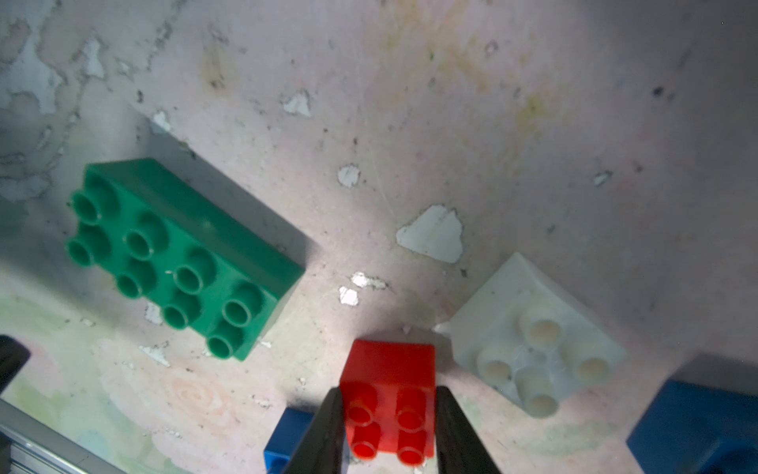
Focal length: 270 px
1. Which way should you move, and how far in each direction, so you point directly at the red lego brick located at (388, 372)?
0.2 centimeters to the right, 1.0 centimeters up
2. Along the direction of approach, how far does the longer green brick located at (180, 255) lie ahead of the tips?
around 0.7 centimeters
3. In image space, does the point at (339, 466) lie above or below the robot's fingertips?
below
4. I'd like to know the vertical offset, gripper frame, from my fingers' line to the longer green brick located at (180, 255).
4.9 centimeters up
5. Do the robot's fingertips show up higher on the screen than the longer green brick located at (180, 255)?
no
